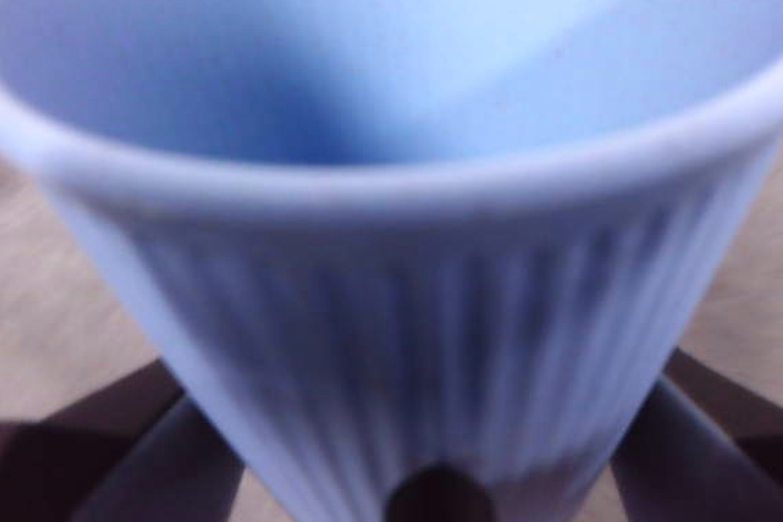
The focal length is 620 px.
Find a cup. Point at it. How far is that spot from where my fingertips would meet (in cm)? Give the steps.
Where the fingertips would meet: at (428, 308), depth ~ 13.4 cm
Cup: at (432, 206), depth ~ 4.8 cm
Forward = object depth - fingertip depth = 4.8 - 13.4 = -8.6 cm
Right of the fingertips ~ 0.0 cm
Down from the fingertips ~ -2.5 cm
Total distance = sqrt(forward**2 + right**2 + down**2) = sqrt((-8.6)**2 + 0.0**2 + (-2.5)**2) = 9.0 cm
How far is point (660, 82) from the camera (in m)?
0.09
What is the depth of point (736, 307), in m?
0.24
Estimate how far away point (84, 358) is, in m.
0.22
